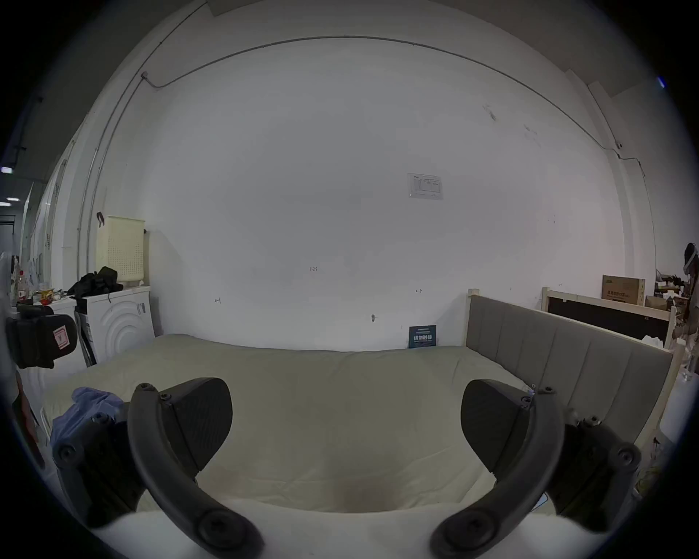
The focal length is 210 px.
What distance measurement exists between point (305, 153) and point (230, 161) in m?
0.507

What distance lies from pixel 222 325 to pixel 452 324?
146.0 centimetres

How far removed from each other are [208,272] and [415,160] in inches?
58.49

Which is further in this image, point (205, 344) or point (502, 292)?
point (502, 292)

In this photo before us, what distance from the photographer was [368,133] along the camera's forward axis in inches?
43.00

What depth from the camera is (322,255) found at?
1.137 meters

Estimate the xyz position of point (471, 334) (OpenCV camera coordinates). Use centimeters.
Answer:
(69.7, 31.3, 103.0)

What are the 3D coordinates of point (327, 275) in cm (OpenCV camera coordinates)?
(-12.3, -2.6, 114.5)

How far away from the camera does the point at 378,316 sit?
1169 mm

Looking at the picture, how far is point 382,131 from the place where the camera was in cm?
109.4

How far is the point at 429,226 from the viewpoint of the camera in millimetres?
1144

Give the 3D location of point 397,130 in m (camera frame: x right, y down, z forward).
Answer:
(0.313, -0.974, 1.095)

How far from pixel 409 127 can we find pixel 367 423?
158.6 cm

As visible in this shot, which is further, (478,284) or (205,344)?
(478,284)

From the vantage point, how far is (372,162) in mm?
1109

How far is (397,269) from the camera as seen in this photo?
1156 millimetres

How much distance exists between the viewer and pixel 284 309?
1147mm

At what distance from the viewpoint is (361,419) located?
549 millimetres

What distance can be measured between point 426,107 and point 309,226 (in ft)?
4.016

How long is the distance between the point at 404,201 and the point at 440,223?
25.9cm
